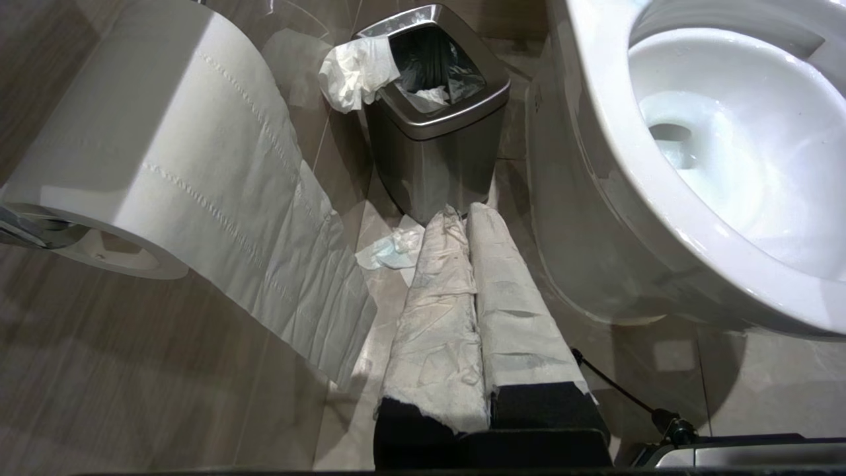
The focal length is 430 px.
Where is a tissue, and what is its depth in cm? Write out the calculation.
Location: (359, 67)
Endpoints: (320, 87), (394, 62)
Span in pixels = sqrt((394 - 320)^2 + (87 - 62)^2) = 78 px
True span: about 10.5 cm
Distance from the camera = focal length * true span / span in pixels = 430 * 10.5 / 78 = 57.9 cm
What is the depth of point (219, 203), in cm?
17.6
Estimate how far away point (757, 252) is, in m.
0.34
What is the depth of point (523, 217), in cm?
85.4
